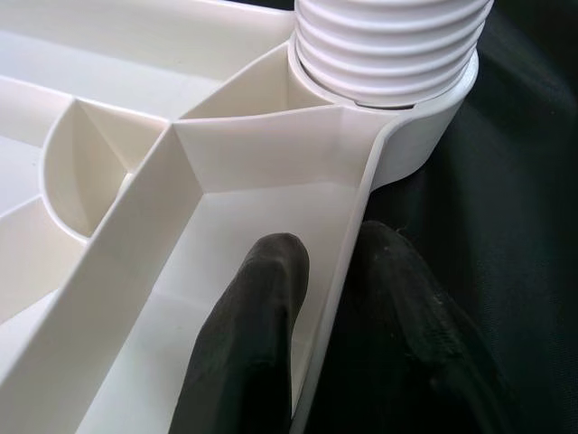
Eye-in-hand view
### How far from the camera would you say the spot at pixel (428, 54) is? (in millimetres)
Approximately 87 millimetres

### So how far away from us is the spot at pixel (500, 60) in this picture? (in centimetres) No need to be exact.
Approximately 15 centimetres

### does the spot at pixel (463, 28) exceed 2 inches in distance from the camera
Yep

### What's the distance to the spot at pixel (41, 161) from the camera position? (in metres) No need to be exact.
Approximately 0.11 metres

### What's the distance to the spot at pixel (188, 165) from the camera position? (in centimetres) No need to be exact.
Approximately 13 centimetres

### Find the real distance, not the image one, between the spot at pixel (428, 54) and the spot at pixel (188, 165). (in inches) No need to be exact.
Approximately 3 inches

